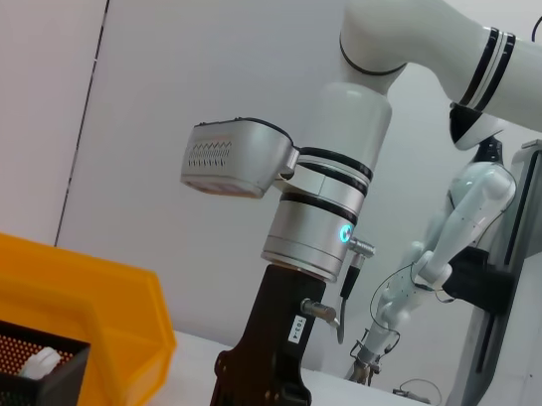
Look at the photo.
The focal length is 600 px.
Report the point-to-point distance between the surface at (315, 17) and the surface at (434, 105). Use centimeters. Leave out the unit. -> 159.5
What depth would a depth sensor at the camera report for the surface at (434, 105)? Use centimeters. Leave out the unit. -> 230.6
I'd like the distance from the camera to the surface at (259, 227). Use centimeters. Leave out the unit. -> 83.3
